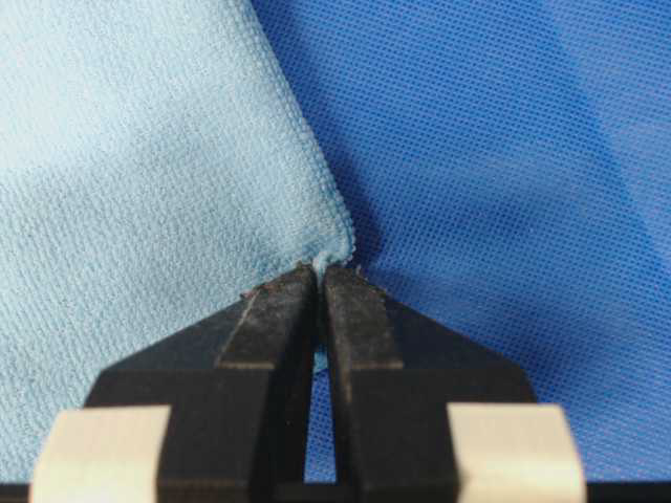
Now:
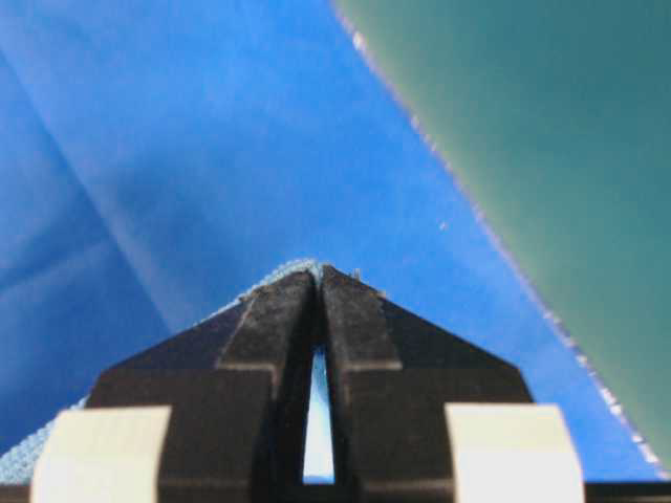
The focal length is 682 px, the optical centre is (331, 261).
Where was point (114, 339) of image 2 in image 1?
[511, 37]
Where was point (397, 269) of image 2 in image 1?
out of view
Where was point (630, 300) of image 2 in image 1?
out of view
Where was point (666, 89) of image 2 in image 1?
out of view
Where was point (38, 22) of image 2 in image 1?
out of view
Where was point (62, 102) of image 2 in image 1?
out of view
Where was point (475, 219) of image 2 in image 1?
out of view
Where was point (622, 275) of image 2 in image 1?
out of view
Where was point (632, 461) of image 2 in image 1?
out of view
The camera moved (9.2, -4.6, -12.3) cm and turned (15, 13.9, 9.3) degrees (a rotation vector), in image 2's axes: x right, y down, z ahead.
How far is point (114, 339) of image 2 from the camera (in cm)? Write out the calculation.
In image 1: (511, 37)
Lens distortion: small
With the camera's turn undone = (511, 37) rotated by (-15, -13.9, -9.3) degrees = (315, 216)
Shift in x = 315 - 114 = 201 px
Pixels from centre = 315 - 331 = -16 px
Depth = (focal length * move right - pixels from centre * move ahead) / shift = (682 * 9.2 - (-16) * (-12.3)) / 201 = (6274.4 - 196.8) / 201 = 6077.6 / 201 = 30.2 cm
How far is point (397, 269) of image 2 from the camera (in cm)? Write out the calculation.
In image 1: out of view, so can't triangulate
Depth by eye: about 33.9 cm
